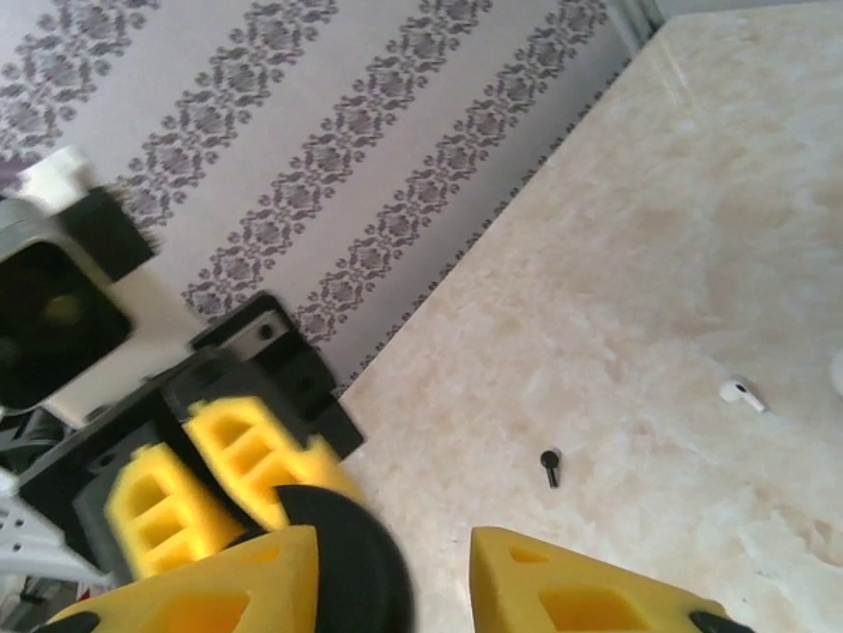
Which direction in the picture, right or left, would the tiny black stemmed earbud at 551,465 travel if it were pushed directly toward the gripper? left
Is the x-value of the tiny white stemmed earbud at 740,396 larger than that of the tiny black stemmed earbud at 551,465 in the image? yes
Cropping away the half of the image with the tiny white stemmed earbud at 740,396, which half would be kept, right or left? left
